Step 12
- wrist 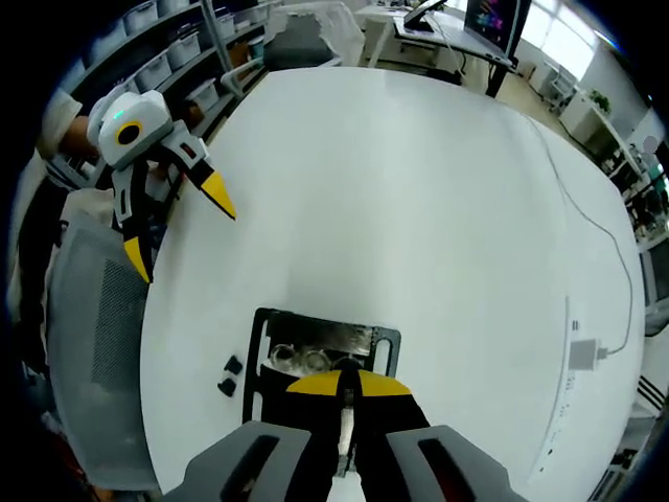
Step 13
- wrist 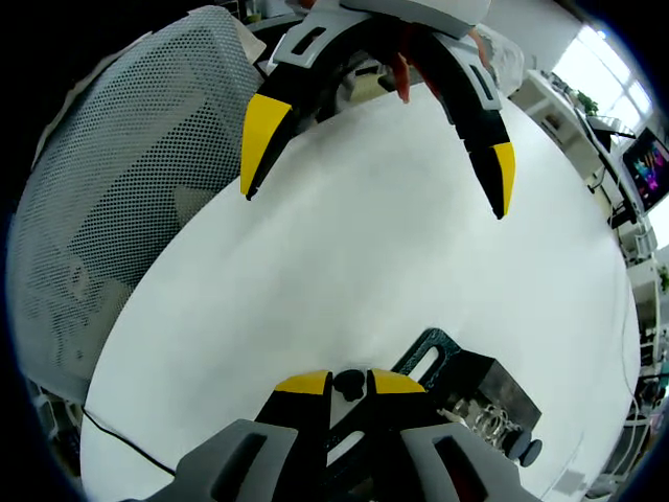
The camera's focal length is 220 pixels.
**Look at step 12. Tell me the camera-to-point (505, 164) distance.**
Roughly 25.2 cm.

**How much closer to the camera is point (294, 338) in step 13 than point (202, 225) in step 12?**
10.4 cm.

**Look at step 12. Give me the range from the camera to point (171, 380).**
Roughly 17.8 cm.

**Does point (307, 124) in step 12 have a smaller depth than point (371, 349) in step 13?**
Nope.

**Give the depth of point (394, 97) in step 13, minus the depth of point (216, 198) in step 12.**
3.9 cm.

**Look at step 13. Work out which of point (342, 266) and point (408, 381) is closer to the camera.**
Point (408, 381).

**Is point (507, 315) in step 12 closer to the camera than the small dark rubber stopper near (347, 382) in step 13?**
Nope.

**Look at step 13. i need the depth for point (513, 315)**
Roughly 14.5 cm.

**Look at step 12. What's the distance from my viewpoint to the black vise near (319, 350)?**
Roughly 14.6 cm.

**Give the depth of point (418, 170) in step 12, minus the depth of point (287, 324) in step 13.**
11.4 cm.

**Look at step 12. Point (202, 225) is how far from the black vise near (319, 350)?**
Roughly 21.2 cm.

